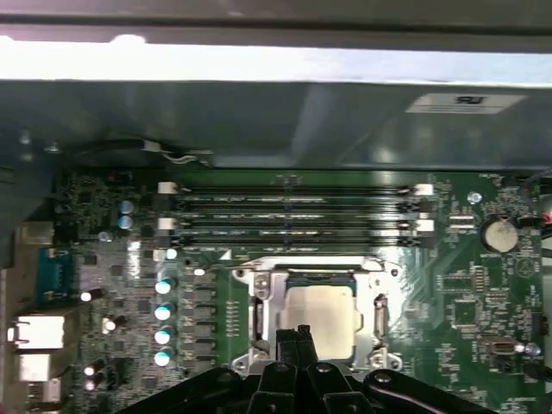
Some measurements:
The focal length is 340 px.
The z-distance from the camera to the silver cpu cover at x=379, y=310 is 20.4 cm.
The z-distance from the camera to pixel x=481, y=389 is 21.0 cm.
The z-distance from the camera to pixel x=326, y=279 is 20.3 cm.
